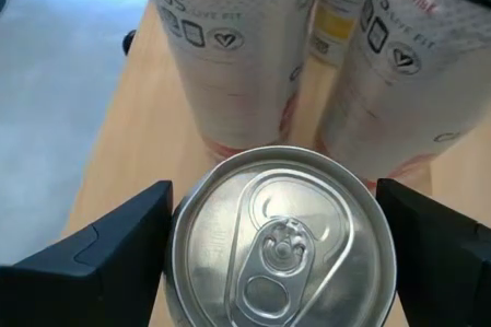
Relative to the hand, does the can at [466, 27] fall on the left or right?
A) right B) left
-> A
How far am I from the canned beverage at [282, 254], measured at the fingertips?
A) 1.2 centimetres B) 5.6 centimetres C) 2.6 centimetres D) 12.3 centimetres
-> C
